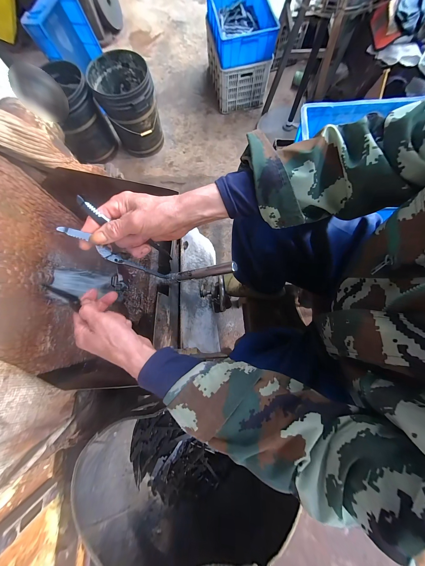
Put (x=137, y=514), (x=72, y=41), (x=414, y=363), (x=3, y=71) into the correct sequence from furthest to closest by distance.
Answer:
(x=72, y=41) > (x=3, y=71) > (x=137, y=514) > (x=414, y=363)

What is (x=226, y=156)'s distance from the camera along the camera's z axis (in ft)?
4.981

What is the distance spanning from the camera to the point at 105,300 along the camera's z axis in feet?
1.070

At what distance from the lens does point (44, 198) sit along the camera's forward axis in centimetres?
44.6

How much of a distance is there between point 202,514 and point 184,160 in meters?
1.834

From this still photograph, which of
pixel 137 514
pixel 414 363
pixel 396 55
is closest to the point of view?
pixel 414 363

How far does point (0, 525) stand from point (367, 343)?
599 mm

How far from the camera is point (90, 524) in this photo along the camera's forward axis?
0.379 meters

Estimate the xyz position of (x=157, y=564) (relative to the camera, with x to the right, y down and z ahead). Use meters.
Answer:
(-0.105, 0.542, 0.378)

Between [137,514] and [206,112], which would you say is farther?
[206,112]

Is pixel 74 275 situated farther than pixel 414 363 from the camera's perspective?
Yes

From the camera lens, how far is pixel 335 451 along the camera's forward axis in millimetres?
186

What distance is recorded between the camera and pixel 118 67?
1.264 meters

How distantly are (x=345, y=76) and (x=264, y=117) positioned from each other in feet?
2.631

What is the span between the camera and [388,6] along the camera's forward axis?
0.958 meters

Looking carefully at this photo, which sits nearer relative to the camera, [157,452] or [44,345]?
[44,345]

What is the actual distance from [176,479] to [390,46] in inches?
83.13

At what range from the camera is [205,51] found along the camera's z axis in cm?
189.9

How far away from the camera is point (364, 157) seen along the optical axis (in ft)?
0.716

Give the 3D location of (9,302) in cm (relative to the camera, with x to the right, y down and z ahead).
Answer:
(-33.7, 3.3, 32.6)

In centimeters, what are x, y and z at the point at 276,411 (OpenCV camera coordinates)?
(7.6, 15.3, 23.3)

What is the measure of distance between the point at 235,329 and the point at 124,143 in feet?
5.092

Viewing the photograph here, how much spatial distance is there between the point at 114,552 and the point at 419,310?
25.77 inches
